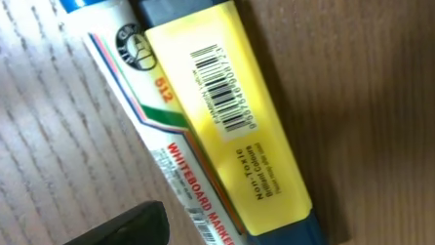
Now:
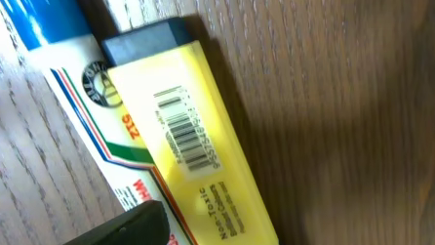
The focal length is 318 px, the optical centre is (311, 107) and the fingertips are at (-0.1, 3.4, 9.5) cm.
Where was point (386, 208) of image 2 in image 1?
[416, 172]
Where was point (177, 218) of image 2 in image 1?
[210, 182]
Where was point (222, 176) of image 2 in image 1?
[258, 137]
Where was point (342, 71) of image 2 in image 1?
[375, 32]
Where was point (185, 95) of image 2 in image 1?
[222, 54]
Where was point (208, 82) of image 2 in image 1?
[242, 42]
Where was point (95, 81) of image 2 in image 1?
[128, 44]
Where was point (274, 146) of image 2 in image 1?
[306, 110]
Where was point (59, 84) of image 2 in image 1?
[96, 47]
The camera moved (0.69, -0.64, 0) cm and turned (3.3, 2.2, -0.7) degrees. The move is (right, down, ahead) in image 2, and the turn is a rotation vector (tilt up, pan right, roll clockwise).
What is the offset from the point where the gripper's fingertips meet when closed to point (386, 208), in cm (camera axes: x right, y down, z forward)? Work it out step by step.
Match in image 1: (416, 172)
Lens distortion: small
Corrected for the turn = (416, 172) rotated by (-3.3, -2.2, 0.7) degrees = (403, 192)
Parallax in x = 403 - 386 = 17 px
Pixels from centre = 403 - 311 = 92 px
Depth = (focal length × move right - pixels from centre × move ahead) / parallax = (318 × 0.69 - 92 × 0) / 17 = (219.42 - 0) / 17 = 219.42 / 17 = 12.9 cm
Right of the camera = (x - centre x) × depth / focal length = (386 - 311) × 12.9 / 318 = 3.0 cm
Down from the camera = (y - centre y) × depth / focal length = (208 - 107) × 12.9 / 318 = 4.1 cm
From the fingertips = (right, down, depth) - fingertips = (3.0, 4.1, 12.9) - (-0.1, 3.4, 9.5) = (3.1, 0.7, 3.4) cm
Would closing now pinch that exact spot? no
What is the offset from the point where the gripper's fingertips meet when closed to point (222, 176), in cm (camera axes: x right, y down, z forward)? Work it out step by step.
Match in image 1: (258, 137)
Lens distortion: small
Corrected for the turn = (258, 137) rotated by (-3.3, -2.2, 0.7) degrees = (244, 155)
Parallax in x = 244 - 222 = 22 px
Pixels from centre = 244 - 311 = -67 px
Depth = (focal length × move right - pixels from centre × move ahead) / parallax = (318 × 0.69 - (-67) × 0) / 22 = (219.42 - 0) / 22 = 219.42 / 22 = 10.0 cm
Right of the camera = (x - centre x) × depth / focal length = (222 - 311) × 10.0 / 318 = -2.8 cm
Down from the camera = (y - centre y) × depth / focal length = (176 - 107) × 10.0 / 318 = 2.2 cm
From the fingertips = (right, down, depth) - fingertips = (-2.8, 2.2, 10.0) - (-0.1, 3.4, 9.5) = (-2.7, -1.2, 0.5) cm
Would closing now pinch that exact spot? maybe
